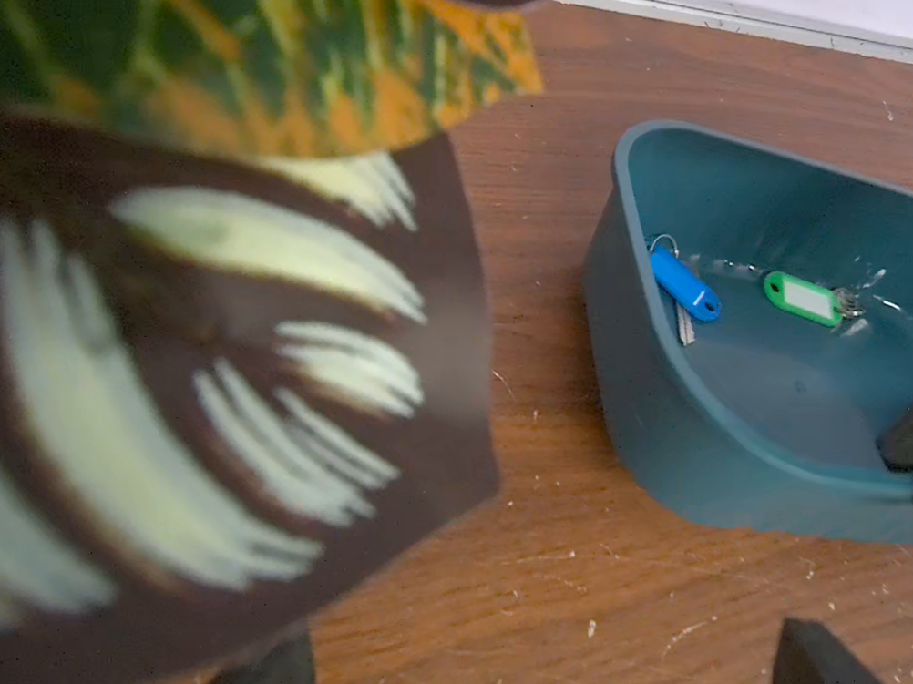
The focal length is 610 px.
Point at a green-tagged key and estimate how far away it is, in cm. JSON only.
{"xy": [806, 299], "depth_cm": 33.9}
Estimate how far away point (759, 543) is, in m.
0.27
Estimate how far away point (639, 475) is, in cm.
22.9
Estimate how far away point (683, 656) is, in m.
0.23
